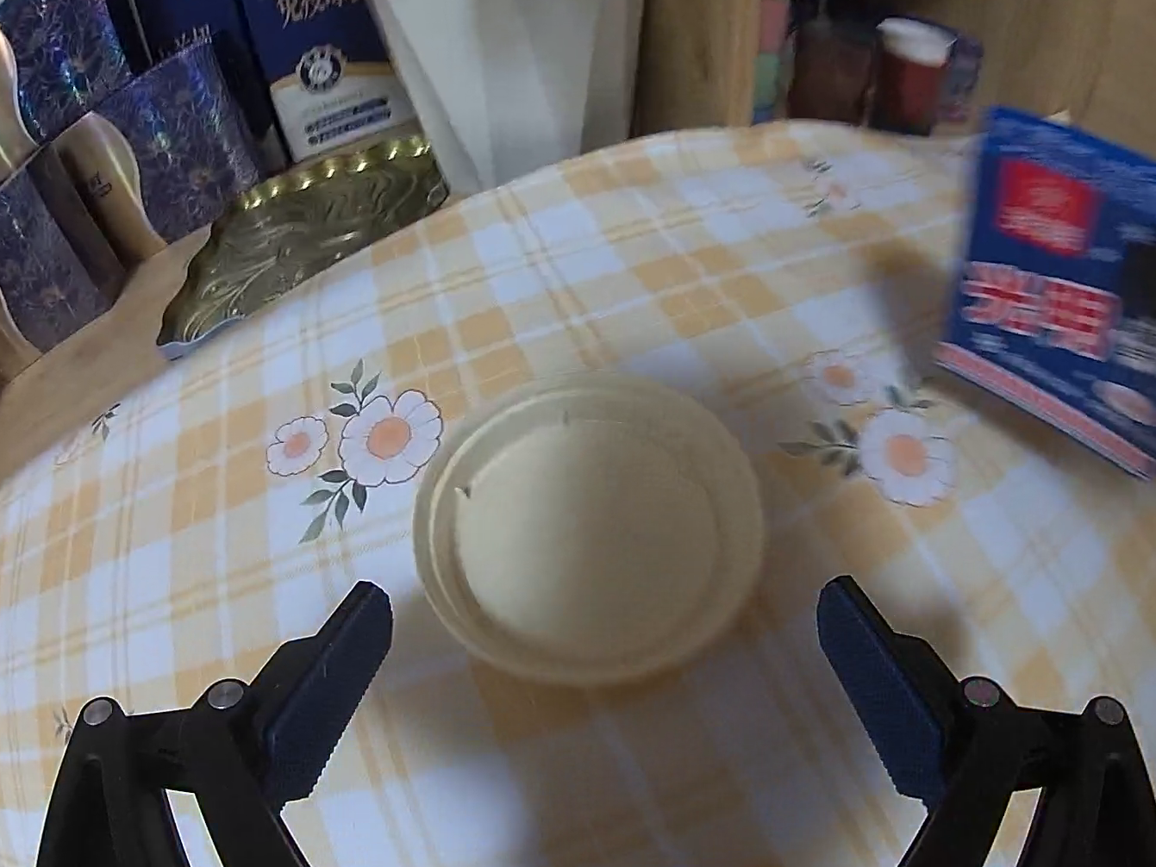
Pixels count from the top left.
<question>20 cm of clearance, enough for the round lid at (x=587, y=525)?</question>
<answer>yes</answer>
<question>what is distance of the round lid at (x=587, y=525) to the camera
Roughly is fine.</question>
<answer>Around 6 in.</answer>
